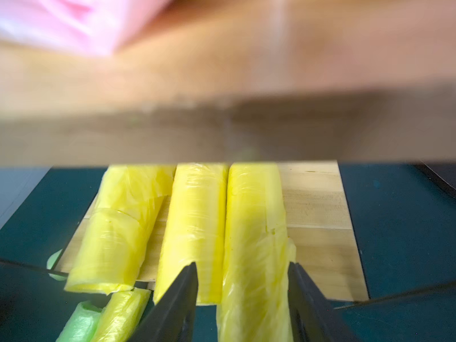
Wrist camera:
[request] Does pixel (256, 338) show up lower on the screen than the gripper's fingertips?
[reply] yes
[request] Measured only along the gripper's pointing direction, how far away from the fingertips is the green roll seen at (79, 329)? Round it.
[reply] approximately 0.09 meters
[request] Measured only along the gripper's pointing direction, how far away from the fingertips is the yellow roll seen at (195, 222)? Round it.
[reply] approximately 0.05 meters
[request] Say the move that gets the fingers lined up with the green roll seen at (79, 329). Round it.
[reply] left 0.23 meters / down 0.23 meters
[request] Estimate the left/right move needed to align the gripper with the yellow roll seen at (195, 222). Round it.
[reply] left 0.04 meters
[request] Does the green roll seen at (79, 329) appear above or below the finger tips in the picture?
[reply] below
